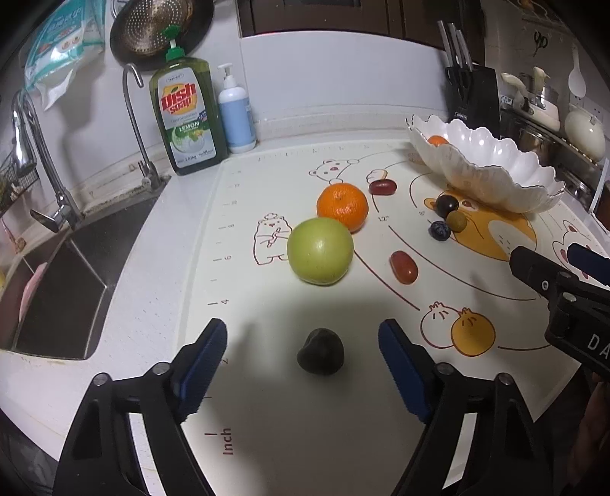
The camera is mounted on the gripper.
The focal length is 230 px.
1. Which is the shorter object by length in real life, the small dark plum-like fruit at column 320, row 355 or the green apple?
The small dark plum-like fruit
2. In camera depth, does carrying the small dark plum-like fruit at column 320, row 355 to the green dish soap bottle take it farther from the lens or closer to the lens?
Farther
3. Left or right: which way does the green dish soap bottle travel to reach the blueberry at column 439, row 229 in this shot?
Right
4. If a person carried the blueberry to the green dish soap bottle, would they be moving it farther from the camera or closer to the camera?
Farther
